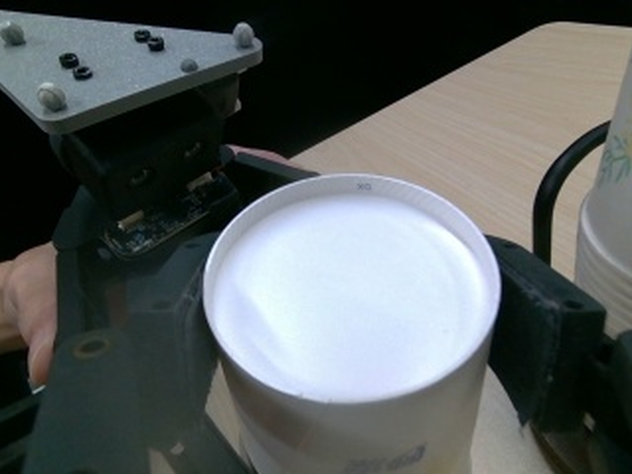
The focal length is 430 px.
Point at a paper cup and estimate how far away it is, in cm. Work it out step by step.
Position in the image: (352, 275)
Opposite edges: (210, 323), (492, 323)
Apparent size = 492 - 210 = 282 px
Real size ≈ 4.6 cm
Distance = focal length * real size / apparent size = 430 * 4.6 / 282 = 7.0 cm
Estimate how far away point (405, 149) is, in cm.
43.0
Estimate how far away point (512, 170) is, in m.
0.35
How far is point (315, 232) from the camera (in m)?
0.08
